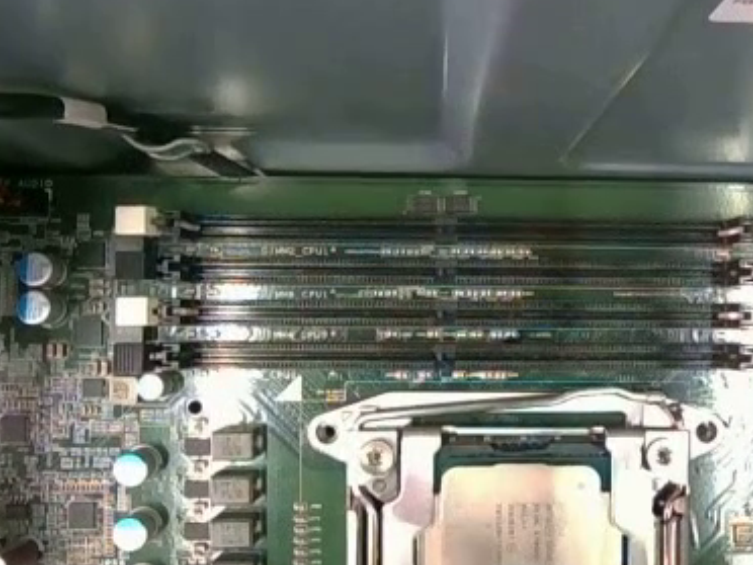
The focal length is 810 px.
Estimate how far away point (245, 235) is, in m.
0.194
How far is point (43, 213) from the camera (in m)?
0.193
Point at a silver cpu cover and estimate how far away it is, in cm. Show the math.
Location: (470, 485)
Edges: (349, 534), (689, 534)
Apparent size = 689 - 349 = 340 px
True size: about 8.2 cm
Distance = focal length * true size / apparent size = 810 * 8.2 / 340 = 19.5 cm
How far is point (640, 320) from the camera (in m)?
0.200
